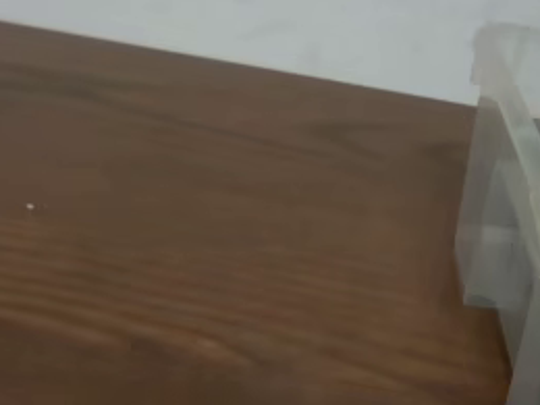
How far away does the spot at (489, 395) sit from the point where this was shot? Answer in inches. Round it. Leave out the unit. 12
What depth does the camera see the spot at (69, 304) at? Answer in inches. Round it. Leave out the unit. 14
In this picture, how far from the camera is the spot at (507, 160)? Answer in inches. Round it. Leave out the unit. 10
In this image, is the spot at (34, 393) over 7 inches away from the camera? yep
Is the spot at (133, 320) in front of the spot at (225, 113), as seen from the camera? yep
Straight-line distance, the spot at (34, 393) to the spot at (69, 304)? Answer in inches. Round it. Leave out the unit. 2
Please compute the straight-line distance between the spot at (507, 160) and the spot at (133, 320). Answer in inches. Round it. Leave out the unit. 8
